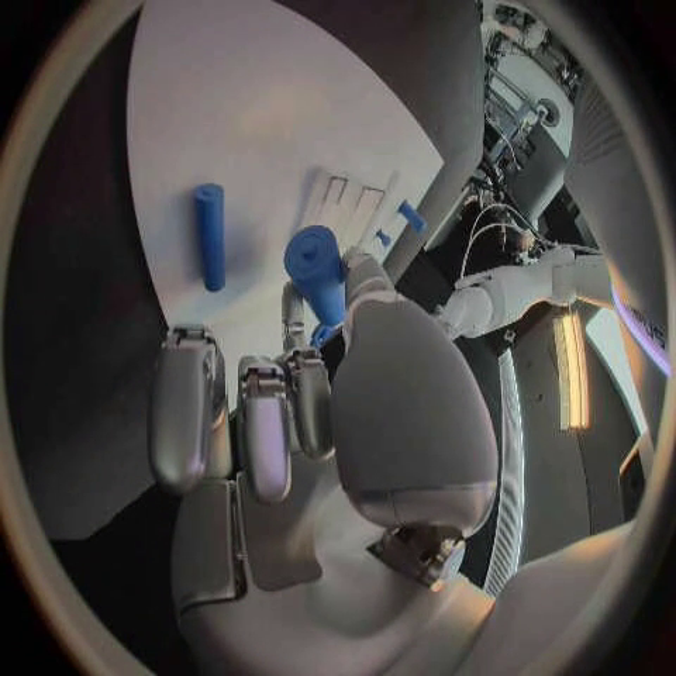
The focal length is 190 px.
By my estimate, the spot at column 328, row 168 is twelve centimetres from the camera.
The straight-line distance between the spot at column 202, row 216 and the spot at column 396, row 238 is thirty-seven centimetres.
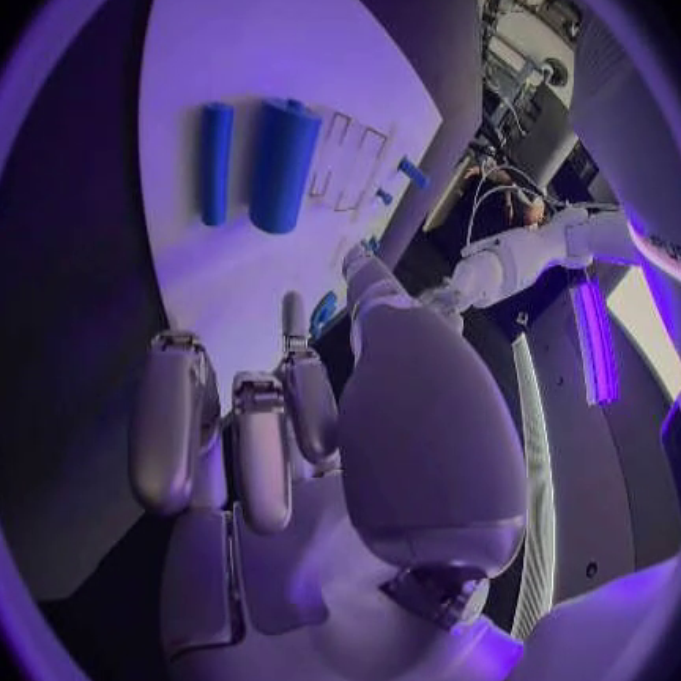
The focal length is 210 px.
By my estimate, the wide blue block near column 284, row 166 is ten centimetres from the camera.
The straight-line distance between the wide blue block near column 284, row 166 and the spot at column 210, row 163 is four centimetres.
